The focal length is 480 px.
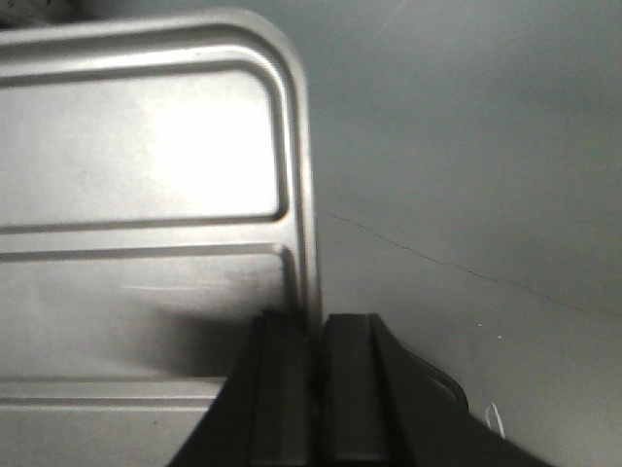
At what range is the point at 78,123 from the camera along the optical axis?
113 millimetres

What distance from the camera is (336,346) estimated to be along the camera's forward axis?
0.096 meters

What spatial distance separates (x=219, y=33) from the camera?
0.099m

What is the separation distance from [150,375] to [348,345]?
0.062 m

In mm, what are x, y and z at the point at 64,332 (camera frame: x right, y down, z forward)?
(-64, 30, 127)

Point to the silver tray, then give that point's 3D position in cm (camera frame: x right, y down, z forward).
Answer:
(147, 196), at (-3.9, -0.5, 11.6)

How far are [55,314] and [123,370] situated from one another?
0.023 meters

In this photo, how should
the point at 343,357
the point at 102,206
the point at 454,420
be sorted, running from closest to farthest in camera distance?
the point at 454,420 < the point at 343,357 < the point at 102,206

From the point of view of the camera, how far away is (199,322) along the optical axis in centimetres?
12.3

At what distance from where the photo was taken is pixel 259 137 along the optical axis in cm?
11.0

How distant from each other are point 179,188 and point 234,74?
0.098 feet

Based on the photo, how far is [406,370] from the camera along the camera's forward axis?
86 mm

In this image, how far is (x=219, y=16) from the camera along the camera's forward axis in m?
0.095

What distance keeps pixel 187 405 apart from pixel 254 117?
79mm

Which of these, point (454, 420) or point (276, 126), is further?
point (276, 126)

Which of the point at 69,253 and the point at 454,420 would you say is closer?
the point at 454,420

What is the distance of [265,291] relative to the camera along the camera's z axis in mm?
118

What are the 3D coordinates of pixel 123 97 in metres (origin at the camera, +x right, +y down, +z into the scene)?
(-0.043, -0.027, 0.111)
